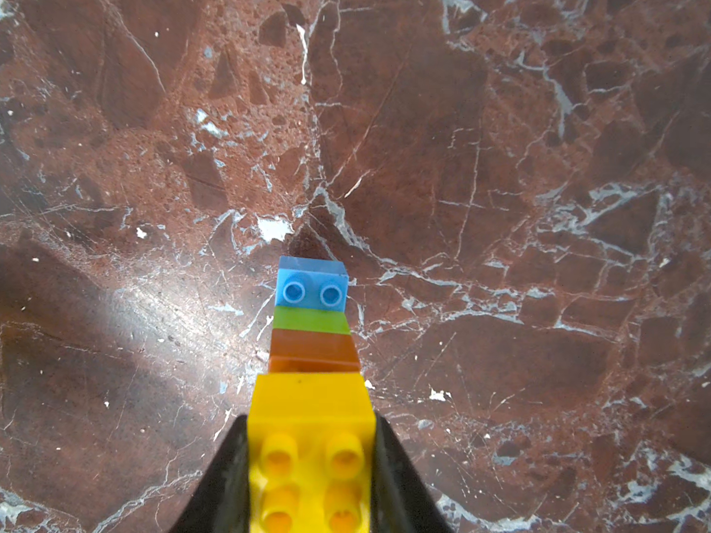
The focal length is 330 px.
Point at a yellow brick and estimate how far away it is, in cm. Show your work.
Location: (310, 421)
Endpoints: (249, 452), (373, 452)
Apparent span = 373 − 249 = 124 px
Real span ≈ 3.1 cm
Distance from the camera = focal length × real span ÷ apparent span = 330 × 3.1 ÷ 124 = 8.2 cm
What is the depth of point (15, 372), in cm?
21.2
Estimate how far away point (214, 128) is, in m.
0.18
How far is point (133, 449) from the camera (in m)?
0.23
